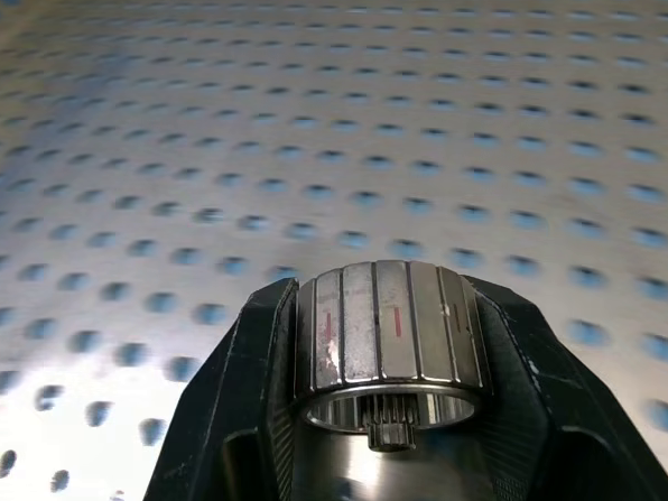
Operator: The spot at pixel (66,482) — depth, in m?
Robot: 0.101 m.
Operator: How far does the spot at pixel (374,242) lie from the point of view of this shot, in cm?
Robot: 13.2 cm.
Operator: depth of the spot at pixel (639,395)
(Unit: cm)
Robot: 9.9 cm.
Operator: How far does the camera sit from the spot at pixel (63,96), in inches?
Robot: 7.8 in.
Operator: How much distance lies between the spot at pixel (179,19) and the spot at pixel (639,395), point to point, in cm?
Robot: 24.8 cm.
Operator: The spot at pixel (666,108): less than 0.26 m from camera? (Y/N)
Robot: Y.
